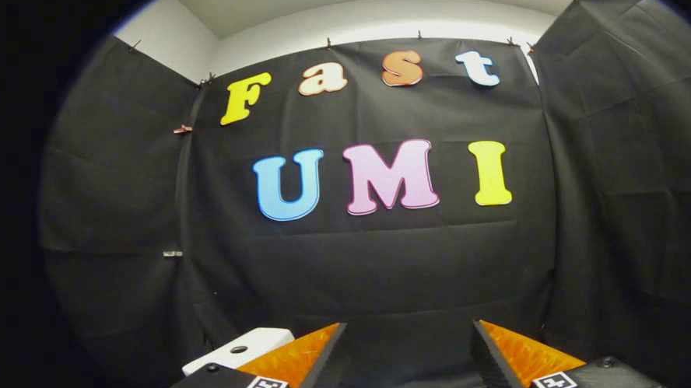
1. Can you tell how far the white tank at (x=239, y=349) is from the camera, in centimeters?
47.7cm
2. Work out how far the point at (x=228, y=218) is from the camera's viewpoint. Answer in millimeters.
1057mm
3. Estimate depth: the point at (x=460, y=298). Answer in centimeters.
80.8cm
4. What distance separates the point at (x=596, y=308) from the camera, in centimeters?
48.6cm
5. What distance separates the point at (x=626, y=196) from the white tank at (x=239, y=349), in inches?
50.8in
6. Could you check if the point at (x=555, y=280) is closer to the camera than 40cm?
No
